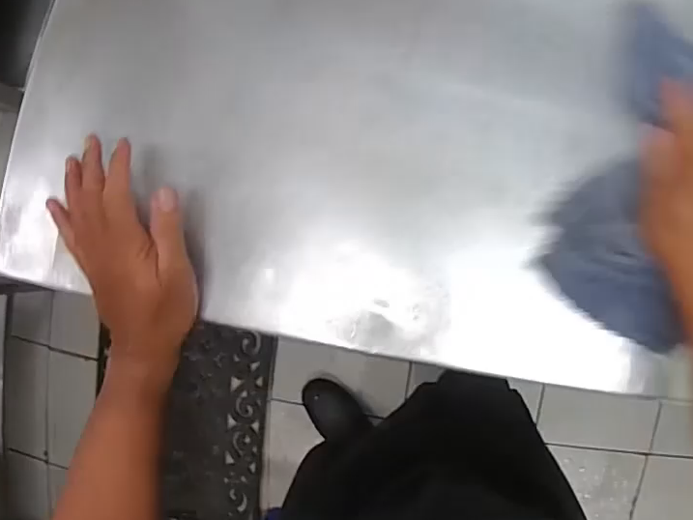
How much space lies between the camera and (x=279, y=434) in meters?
1.328

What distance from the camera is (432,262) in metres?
0.464

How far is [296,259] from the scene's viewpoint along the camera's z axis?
1.509 feet

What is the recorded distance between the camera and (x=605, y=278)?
422 millimetres

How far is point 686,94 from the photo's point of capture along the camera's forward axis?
0.410 meters

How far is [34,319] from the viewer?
1.280 metres

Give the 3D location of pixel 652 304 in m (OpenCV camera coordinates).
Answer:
(0.228, 0.032, 0.403)

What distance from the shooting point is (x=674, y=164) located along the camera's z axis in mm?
402

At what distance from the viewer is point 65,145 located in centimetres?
47.3

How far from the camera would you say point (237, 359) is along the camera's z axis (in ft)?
4.352
